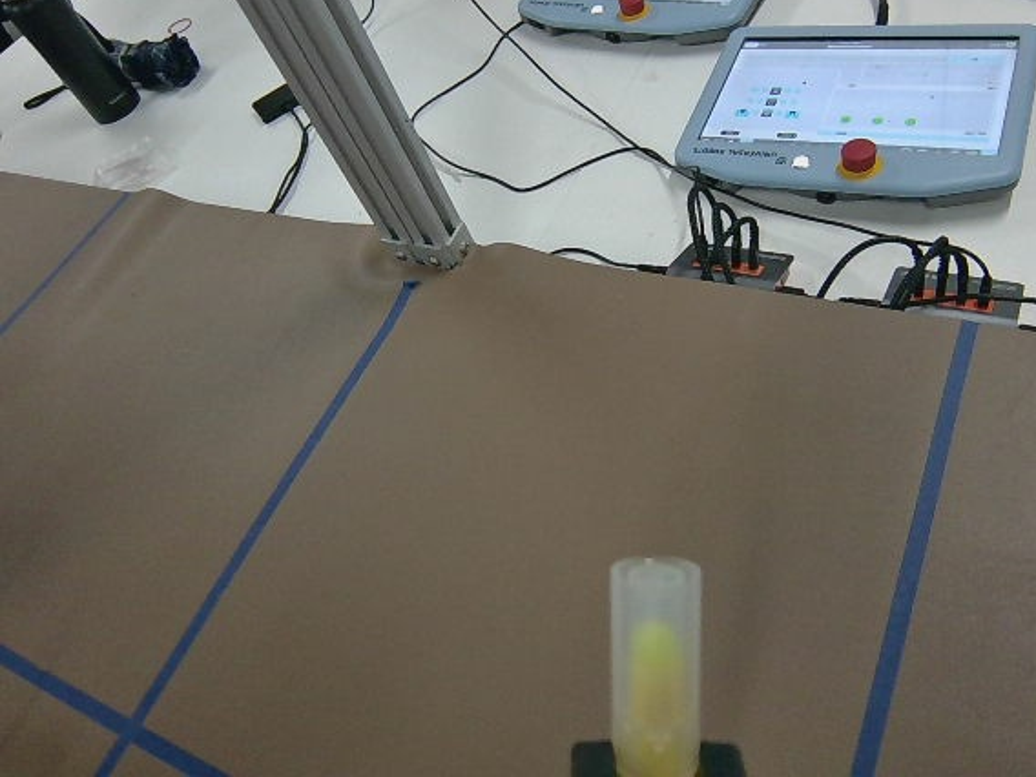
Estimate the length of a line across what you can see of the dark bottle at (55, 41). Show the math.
Physical size ≈ 6.9 cm
Endpoints: (41, 53), (81, 20)
Apparent size = √((81 - 41)² + (53 - 20)²) = 52 px
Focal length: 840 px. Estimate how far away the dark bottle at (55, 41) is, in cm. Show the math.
Depth = focal length × physical size / apparent size = 840 × 6.9 / 52 = 111.5 cm
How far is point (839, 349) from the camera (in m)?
0.532
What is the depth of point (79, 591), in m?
0.572
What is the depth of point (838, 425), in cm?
50.1
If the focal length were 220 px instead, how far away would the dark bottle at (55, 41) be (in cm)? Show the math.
Depth = focal length × physical size / apparent size = 220 × 6.9 / 52 = 29.2 cm
